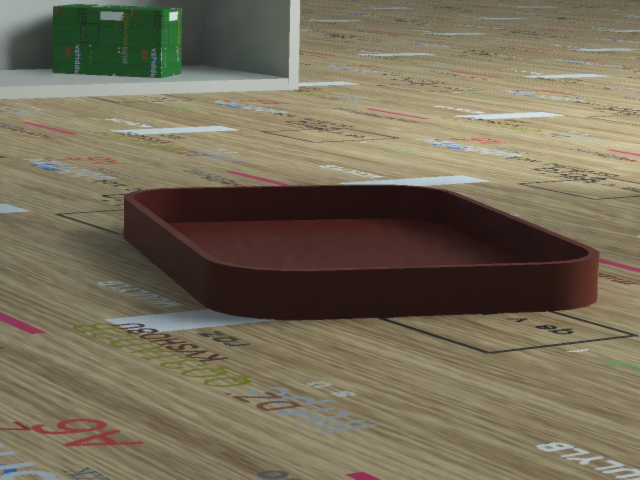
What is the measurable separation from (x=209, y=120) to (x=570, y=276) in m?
0.921

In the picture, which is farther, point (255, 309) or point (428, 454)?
point (255, 309)

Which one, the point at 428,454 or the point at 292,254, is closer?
the point at 428,454

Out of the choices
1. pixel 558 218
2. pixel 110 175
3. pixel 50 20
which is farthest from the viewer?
pixel 50 20

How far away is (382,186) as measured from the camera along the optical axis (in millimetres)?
1309

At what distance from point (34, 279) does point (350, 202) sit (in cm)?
28.0

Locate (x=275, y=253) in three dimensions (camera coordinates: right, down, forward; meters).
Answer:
(-0.026, 0.008, 1.171)

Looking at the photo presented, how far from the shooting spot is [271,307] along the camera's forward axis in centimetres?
99.7

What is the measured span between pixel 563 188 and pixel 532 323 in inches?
19.98

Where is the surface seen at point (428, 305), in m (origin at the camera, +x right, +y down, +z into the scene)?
(0.054, 0.033, 1.015)

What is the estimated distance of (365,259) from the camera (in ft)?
3.798

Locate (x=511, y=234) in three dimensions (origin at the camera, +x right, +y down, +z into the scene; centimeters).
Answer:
(11.1, -0.3, 118.1)

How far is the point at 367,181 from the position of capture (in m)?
1.513

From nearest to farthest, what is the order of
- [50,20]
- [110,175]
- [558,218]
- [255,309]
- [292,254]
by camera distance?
[255,309] → [292,254] → [558,218] → [110,175] → [50,20]

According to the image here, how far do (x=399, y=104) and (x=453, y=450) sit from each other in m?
1.373

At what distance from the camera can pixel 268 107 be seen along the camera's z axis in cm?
205.6

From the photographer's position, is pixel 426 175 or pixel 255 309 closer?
pixel 255 309

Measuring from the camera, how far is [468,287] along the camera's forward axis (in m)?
1.019

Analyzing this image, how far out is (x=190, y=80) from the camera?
2203 millimetres

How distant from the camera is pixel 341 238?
123.0cm

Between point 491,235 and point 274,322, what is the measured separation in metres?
0.256

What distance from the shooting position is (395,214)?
1.312 meters
